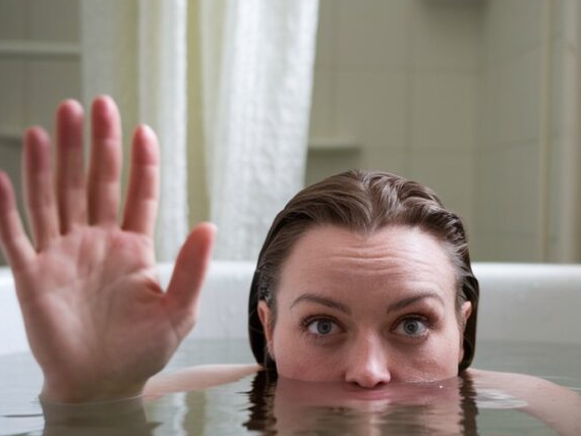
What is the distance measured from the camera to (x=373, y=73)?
3407 mm

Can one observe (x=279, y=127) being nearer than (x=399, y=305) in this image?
No

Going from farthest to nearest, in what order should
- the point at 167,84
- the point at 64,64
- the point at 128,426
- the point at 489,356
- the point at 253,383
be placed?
the point at 64,64, the point at 167,84, the point at 489,356, the point at 253,383, the point at 128,426

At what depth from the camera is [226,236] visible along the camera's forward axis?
7.49ft

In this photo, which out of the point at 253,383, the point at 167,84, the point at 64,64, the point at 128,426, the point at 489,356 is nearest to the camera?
the point at 128,426

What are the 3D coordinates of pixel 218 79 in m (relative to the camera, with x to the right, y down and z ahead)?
(-0.16, -0.31, 2.32)

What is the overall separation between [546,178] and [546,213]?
94 millimetres

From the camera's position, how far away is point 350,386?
3.53ft

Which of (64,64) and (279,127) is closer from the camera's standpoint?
(279,127)

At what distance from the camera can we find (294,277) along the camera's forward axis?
1.14 m

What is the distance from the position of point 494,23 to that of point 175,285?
2567 mm

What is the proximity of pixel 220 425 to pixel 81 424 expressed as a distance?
129 millimetres

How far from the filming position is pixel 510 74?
312cm

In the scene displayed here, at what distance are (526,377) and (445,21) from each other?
2353 millimetres

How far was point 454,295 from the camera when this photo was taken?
3.83ft

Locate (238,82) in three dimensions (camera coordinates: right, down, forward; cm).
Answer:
(-11, -30, 230)

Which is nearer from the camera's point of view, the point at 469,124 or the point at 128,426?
the point at 128,426

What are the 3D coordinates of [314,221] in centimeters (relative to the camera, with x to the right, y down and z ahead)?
(3, 0, 118)

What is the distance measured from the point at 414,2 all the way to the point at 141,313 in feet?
8.59

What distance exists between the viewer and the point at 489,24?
3.33 metres

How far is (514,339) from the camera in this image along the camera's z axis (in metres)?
1.81

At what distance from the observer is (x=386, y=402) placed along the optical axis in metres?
1.04

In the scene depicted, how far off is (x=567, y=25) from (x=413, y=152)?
0.96m
